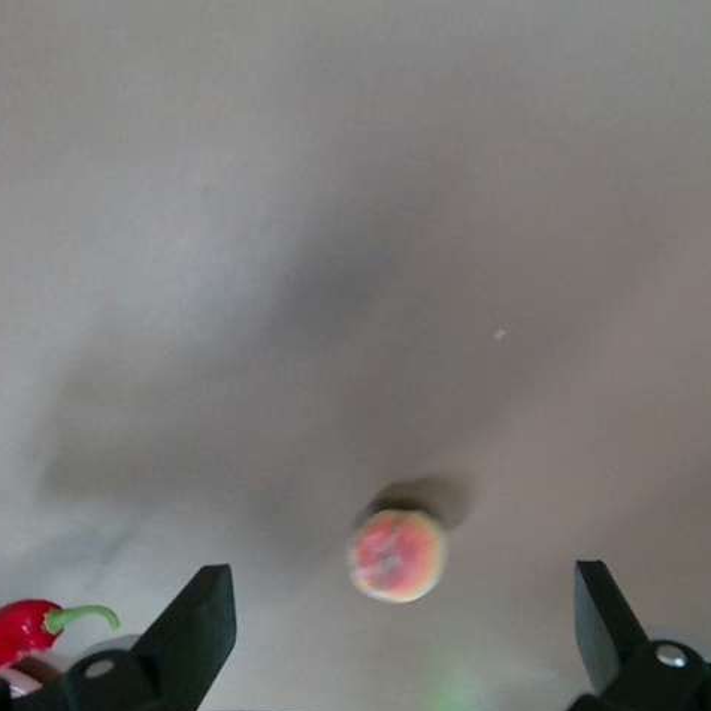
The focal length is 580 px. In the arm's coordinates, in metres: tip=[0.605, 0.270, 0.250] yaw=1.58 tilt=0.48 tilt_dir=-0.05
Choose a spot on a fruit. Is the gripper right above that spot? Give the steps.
Fruit: at (396, 554)
Where the gripper would land: (432, 234)
Offset right in the picture: about -0.028 m
Offset up in the picture: about -0.230 m
Picture right, in the arm's axes = (cos(yaw), sin(yaw)) = (cos(1.58), sin(1.58)) = (-0.009, 1.000)
Picture up, in the arm's axes = (-sin(yaw), cos(yaw)) = (-1.000, -0.009)
Move = offset right * picture right + offset up * picture up = -0.028 * (-0.009, 1.000) + (-0.230) * (-1.000, -0.009) = (0.230, -0.026) m
New position = tip + move = (0.605, 0.270) + (0.230, -0.026) = (0.835, 0.244) m
Distance to move = sqrt(0.230^2 + (-0.026)^2) = 0.231 m
Lined up (within 0.02 m)? 0.231 >= 0.02, so no
